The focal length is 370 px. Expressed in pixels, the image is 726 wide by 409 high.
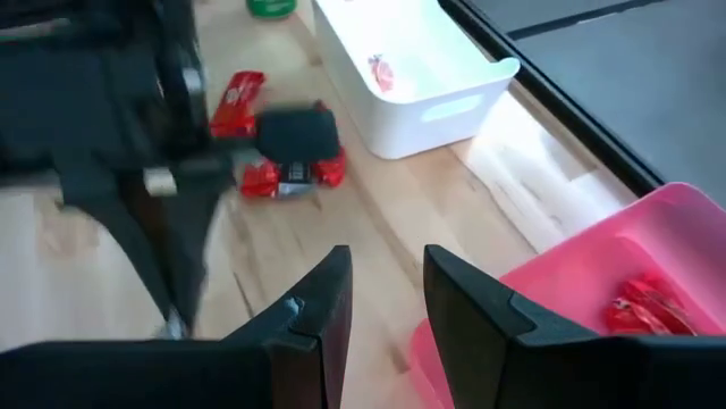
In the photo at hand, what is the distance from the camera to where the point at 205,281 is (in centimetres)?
28.1

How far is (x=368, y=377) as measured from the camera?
0.252m

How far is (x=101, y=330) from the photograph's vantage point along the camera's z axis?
257mm

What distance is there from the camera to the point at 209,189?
0.177m

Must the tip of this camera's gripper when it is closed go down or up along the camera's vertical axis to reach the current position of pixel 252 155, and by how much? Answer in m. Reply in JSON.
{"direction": "up", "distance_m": 0.041}

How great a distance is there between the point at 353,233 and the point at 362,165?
0.236 ft

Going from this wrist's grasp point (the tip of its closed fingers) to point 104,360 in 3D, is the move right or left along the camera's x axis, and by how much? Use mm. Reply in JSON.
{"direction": "left", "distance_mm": 34}

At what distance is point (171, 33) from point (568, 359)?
0.182 m

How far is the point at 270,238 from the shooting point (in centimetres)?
30.2

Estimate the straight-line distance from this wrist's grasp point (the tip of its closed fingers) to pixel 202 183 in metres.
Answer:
0.111

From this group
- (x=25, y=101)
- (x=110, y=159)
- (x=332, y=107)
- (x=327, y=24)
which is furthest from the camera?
(x=332, y=107)

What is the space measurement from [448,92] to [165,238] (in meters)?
0.221

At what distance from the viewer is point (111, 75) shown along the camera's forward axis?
0.396 ft

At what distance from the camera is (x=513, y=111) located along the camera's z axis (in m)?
0.395

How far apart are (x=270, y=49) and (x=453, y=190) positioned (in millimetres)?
266

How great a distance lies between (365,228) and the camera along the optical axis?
0.312m

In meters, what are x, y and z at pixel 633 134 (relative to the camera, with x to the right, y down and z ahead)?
(1.163, -0.281, 1.553)

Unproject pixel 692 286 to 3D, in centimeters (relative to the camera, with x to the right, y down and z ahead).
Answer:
(26.4, 6.8, 29.0)

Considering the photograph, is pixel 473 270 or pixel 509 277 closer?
pixel 473 270

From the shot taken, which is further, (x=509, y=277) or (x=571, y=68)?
(x=571, y=68)

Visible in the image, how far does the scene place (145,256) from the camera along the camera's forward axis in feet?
0.594

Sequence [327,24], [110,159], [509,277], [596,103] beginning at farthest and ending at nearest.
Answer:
[596,103]
[327,24]
[509,277]
[110,159]

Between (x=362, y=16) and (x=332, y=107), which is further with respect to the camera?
(x=362, y=16)

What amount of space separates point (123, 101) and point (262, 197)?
19.8 centimetres

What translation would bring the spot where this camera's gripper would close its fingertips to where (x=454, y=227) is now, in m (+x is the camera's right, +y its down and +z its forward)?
(0.070, 0.004, 0.208)

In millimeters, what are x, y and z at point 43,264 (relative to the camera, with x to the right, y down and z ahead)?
(-242, 48, 279)

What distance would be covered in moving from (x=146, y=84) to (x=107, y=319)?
21.3cm
